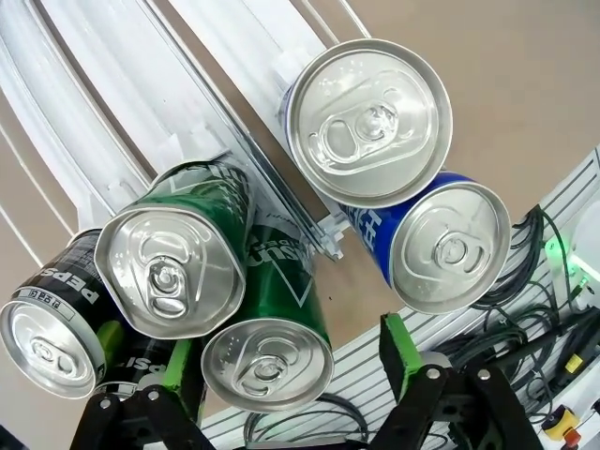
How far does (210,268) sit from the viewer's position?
0.341ft

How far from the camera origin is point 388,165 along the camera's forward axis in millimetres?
99

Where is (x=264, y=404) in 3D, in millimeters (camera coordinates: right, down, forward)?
(-14, 74, 129)

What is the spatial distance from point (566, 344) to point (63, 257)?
837 millimetres

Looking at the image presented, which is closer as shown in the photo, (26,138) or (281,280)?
(281,280)

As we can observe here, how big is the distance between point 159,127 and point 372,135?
171 mm

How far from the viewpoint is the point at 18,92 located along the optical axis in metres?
0.190

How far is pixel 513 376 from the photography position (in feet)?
1.666

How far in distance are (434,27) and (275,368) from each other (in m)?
0.249

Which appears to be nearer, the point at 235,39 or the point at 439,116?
the point at 439,116

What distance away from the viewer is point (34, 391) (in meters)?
0.304

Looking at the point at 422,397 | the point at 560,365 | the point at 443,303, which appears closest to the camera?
the point at 422,397

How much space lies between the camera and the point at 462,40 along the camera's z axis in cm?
21.4

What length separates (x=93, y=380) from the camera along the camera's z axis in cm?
11.2

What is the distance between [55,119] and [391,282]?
25.5cm

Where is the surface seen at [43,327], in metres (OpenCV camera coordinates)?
(-0.101, 0.040, 0.104)

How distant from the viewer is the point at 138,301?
0.107m
